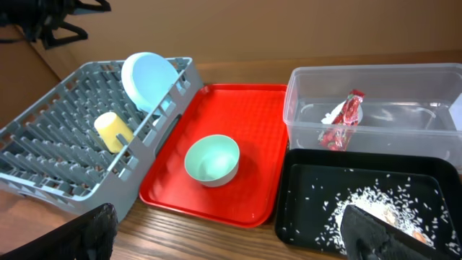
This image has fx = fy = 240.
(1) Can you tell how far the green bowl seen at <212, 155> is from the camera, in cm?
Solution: 53.8cm
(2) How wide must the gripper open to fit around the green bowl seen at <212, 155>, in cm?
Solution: 11.4cm
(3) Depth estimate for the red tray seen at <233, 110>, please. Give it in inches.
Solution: 25.3in
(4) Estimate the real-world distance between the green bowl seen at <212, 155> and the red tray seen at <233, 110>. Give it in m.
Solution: 0.160m
